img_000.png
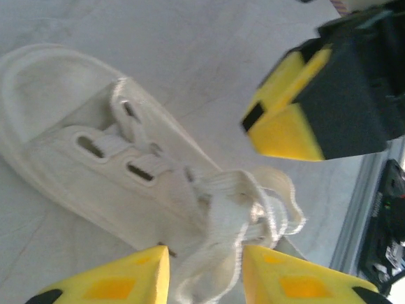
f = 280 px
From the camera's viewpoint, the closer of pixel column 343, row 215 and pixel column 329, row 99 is pixel column 329, row 99.
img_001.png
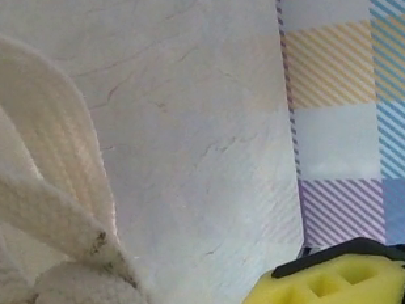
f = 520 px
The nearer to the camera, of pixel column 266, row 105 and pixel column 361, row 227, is pixel column 266, row 105.
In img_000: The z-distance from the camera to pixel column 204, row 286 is 0.13 metres.
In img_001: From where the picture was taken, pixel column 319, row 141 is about 0.61 metres away.
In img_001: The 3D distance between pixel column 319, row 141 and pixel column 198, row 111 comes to 0.30 metres.
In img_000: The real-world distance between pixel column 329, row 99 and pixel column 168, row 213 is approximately 0.11 metres.
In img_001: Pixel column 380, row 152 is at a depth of 0.59 metres.
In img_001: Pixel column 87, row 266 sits 0.09 metres from the camera.
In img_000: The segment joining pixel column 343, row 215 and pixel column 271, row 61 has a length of 0.22 metres.
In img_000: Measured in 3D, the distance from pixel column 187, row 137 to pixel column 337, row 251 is 0.25 metres.
